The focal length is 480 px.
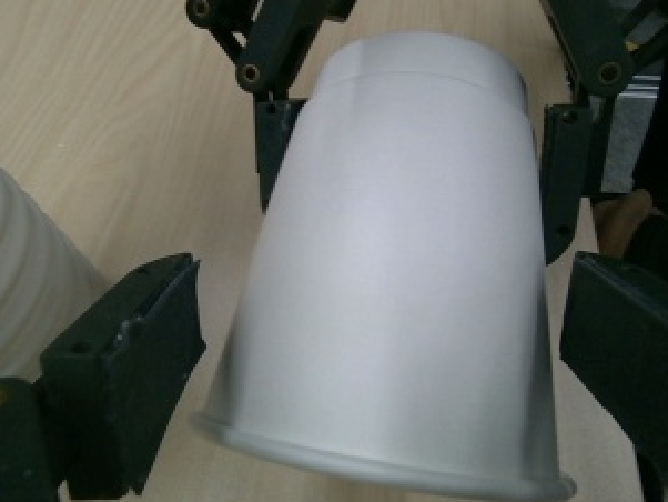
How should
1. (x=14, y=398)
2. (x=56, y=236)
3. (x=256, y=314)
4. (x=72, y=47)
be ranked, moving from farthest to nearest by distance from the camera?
1. (x=72, y=47)
2. (x=56, y=236)
3. (x=256, y=314)
4. (x=14, y=398)

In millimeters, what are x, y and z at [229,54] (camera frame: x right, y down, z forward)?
(-31, -58, 141)

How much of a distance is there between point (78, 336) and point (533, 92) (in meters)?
0.28

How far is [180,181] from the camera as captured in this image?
24.8 centimetres

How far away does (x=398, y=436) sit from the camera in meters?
0.07

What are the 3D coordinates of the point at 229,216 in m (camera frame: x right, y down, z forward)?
(-0.051, -0.017, 0.235)

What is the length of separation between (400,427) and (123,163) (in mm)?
236

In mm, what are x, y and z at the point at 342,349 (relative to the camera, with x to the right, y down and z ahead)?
(1, 15, 72)

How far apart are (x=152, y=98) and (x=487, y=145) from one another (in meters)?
0.24

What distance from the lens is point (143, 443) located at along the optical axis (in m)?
0.07

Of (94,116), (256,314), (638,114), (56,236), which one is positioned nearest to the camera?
(256,314)

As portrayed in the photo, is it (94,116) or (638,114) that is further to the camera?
(638,114)

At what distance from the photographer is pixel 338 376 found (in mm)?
70

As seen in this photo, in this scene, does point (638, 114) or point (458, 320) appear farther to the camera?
point (638, 114)

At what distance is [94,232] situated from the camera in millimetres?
232

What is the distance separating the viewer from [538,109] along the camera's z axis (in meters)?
0.27

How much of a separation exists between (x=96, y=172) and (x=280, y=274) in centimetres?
20.9

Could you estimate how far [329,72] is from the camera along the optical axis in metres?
0.11

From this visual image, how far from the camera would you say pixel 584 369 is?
87mm

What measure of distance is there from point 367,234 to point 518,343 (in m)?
0.03

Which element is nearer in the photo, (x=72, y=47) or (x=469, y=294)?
(x=469, y=294)

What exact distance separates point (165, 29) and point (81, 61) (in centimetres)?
5.7

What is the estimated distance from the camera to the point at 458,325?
7.3 centimetres
